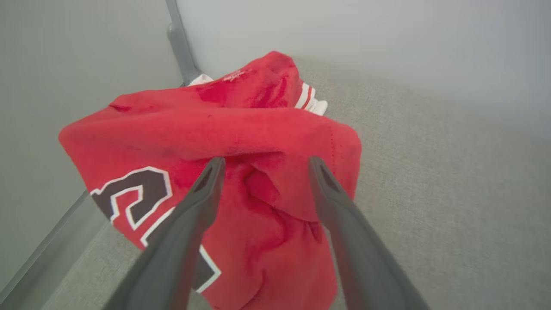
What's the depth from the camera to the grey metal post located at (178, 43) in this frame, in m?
0.583m

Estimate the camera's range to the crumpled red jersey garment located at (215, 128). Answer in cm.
13.6cm

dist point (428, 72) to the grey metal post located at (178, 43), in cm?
60.9cm

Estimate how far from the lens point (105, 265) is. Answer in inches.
6.9in

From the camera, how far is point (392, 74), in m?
0.412m

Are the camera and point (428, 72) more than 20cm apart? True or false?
True

